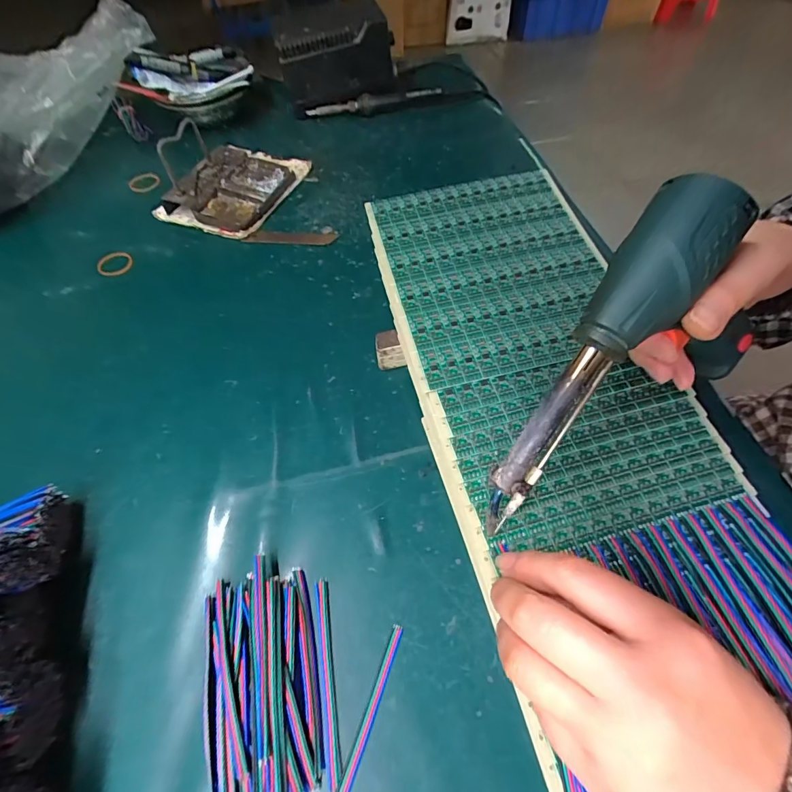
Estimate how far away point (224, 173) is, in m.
0.423
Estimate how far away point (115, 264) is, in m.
0.419
